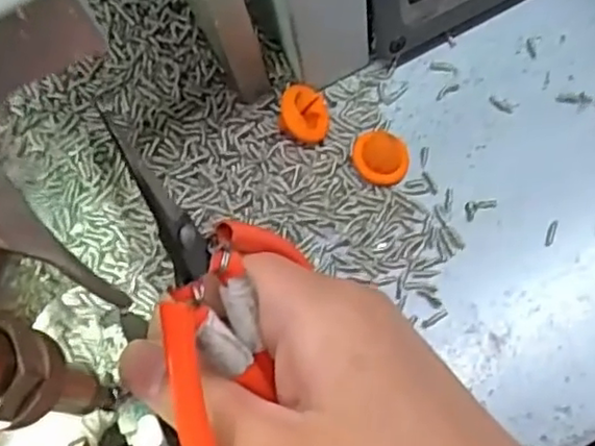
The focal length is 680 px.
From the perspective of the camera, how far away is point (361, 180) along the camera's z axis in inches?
9.40

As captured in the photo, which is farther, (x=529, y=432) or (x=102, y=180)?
(x=102, y=180)

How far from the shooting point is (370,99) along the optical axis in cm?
25.0

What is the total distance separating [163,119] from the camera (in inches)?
10.01

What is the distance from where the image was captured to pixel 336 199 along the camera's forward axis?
23.8cm

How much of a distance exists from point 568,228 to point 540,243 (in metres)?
0.011

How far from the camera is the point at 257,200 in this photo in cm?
24.0

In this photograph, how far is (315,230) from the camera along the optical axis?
235 millimetres

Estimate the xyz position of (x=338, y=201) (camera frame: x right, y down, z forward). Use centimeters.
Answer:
(1.4, -0.7, 23.8)

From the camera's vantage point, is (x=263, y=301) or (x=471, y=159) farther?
(x=471, y=159)

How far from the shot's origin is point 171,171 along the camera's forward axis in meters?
0.247

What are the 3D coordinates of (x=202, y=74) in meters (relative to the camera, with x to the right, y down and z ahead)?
(-0.035, -0.056, 0.257)

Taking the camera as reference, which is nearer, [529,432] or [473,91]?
[529,432]

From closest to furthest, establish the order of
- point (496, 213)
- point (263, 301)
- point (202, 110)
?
point (263, 301) < point (496, 213) < point (202, 110)

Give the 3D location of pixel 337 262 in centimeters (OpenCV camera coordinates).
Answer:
(1.3, 1.3, 23.1)

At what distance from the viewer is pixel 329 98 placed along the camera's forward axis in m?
0.251

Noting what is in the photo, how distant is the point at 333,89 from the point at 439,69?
40mm

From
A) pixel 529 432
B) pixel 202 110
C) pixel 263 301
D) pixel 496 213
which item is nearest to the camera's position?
pixel 263 301

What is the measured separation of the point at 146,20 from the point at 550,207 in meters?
0.167

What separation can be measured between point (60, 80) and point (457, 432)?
19.6cm

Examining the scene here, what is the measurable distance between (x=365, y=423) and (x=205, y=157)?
13.0cm

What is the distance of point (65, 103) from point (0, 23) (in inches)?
7.28

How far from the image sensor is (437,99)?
247mm
